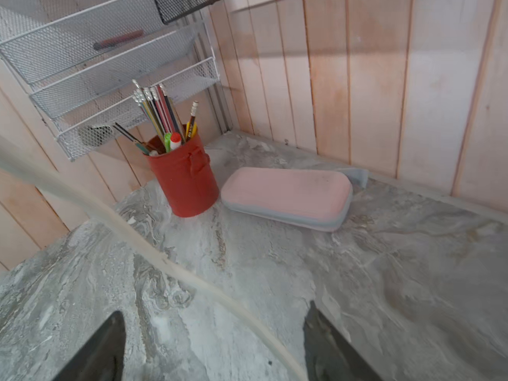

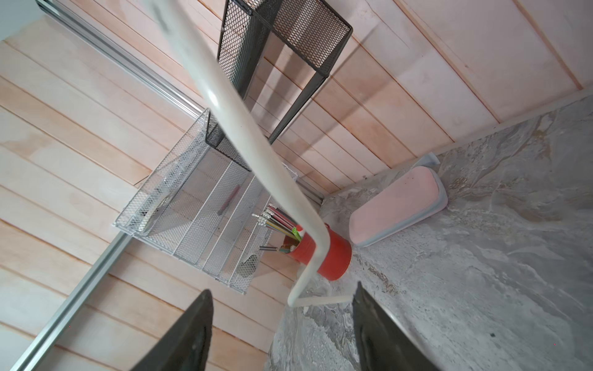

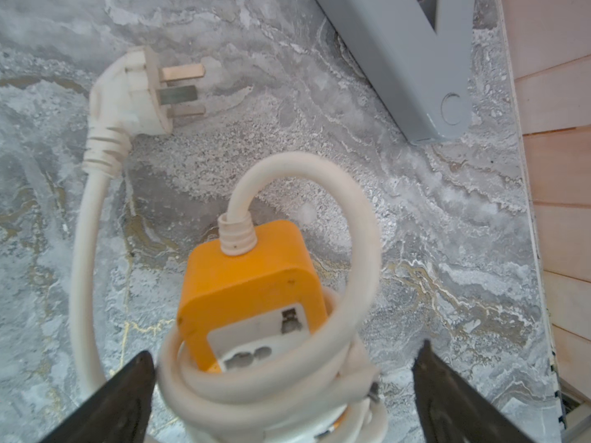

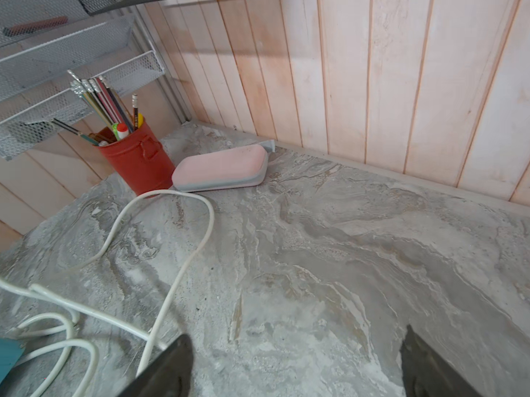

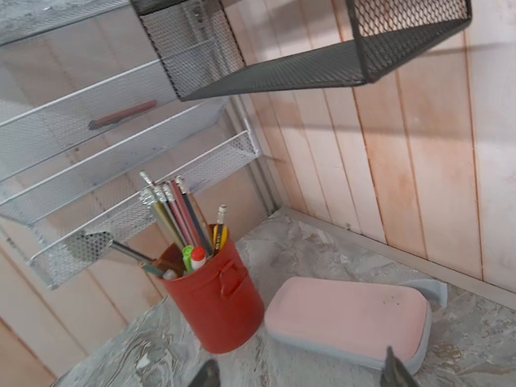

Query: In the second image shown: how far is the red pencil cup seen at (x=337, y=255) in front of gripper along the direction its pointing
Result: ~10.0 inches
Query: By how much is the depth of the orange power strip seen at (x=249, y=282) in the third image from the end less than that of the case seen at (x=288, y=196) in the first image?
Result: 9.6 inches
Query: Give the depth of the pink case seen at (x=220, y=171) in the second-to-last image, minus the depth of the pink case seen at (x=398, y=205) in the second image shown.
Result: 3.3 inches
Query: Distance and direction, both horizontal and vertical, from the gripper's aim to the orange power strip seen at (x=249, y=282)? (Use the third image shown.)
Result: 0.5 inches to the left, 1.1 inches up
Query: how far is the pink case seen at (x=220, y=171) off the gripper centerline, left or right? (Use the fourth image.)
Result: 5.5 inches to the left
